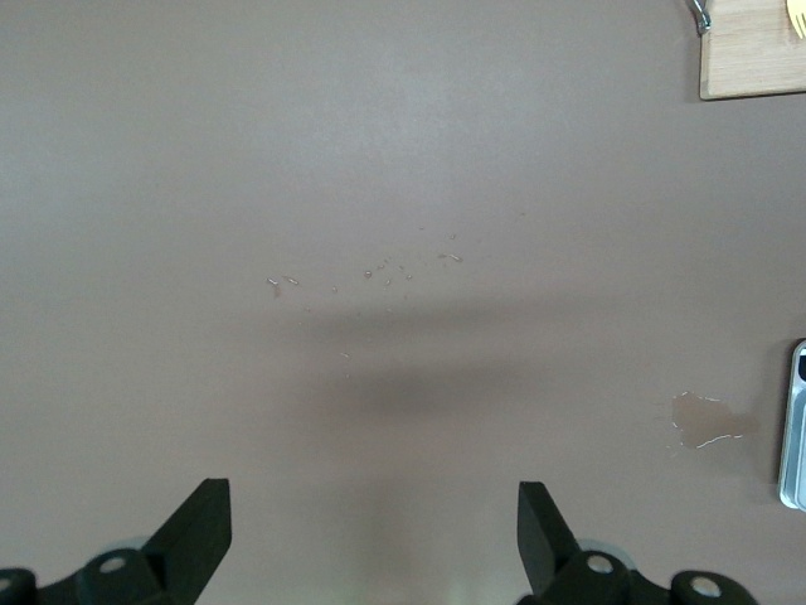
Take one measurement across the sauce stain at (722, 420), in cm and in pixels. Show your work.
Physical span ≈ 9.5 cm
Edges: (673, 420), (757, 420)
Span in the image = 757 - 673 = 84 px
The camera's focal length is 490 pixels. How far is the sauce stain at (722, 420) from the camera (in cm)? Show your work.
Distance = focal length * physical span / span in the image = 490 * 9.5 / 84 = 55.4 cm
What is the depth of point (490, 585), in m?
0.614
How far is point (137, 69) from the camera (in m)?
0.500
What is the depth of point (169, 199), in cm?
52.7
